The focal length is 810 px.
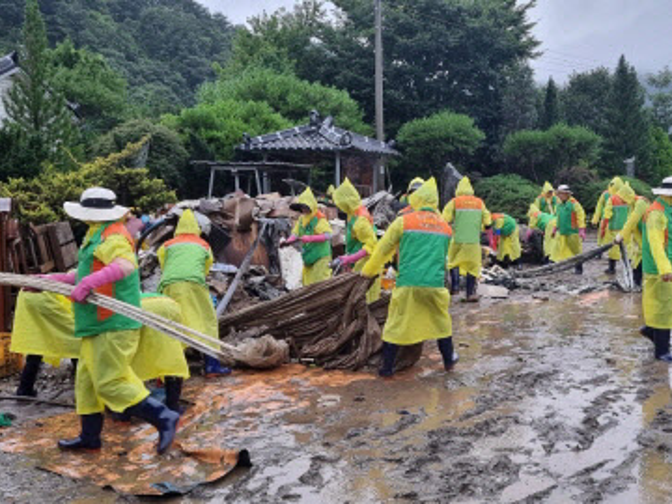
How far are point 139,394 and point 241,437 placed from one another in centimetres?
79

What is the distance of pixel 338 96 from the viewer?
26829mm

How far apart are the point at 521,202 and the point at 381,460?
68.4 feet

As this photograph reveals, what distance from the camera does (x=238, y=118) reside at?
23348 mm

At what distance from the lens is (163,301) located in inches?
233

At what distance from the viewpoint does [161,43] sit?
49475 mm

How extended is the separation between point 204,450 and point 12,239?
5.53m

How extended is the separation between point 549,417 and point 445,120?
72.5 ft

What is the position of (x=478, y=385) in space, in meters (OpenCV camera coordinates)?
(1.17, 1.09, 6.54)

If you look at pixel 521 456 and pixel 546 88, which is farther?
pixel 546 88

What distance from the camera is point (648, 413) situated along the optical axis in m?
5.45

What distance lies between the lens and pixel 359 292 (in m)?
7.43

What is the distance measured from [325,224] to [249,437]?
3898 millimetres

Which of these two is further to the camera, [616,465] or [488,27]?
[488,27]

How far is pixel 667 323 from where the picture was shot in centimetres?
690

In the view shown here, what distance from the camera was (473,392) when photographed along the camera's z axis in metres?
6.29

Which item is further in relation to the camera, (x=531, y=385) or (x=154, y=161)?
(x=154, y=161)

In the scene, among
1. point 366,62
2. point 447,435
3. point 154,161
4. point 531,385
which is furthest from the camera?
point 366,62

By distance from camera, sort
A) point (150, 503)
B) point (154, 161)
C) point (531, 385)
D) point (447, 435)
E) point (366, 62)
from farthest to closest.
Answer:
point (366, 62) → point (154, 161) → point (531, 385) → point (447, 435) → point (150, 503)

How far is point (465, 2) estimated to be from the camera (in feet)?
107

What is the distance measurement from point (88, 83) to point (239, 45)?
9386 mm

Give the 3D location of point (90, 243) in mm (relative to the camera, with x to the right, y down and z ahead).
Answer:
(-1487, -51, 5084)

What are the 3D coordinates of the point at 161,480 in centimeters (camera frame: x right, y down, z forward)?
(-95, 126, 456)
